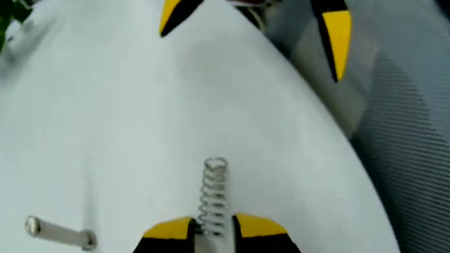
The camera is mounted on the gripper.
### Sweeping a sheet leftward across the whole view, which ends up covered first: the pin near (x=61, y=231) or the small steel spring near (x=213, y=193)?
the small steel spring

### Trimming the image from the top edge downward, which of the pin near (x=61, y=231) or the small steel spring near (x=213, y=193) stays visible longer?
the pin

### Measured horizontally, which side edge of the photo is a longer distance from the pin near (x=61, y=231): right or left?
right

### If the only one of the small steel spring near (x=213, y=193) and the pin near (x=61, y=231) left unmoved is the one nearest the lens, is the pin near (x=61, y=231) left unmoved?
yes

